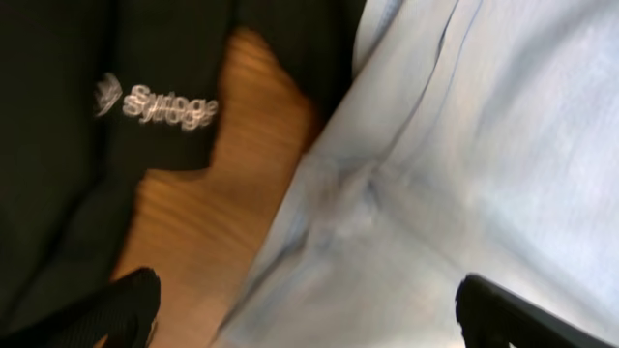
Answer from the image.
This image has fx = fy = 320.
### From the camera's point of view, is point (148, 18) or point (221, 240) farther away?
point (221, 240)

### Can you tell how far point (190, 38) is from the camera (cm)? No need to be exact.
14

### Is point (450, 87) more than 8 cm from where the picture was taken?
Yes.

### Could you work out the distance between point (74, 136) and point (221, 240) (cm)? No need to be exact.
8

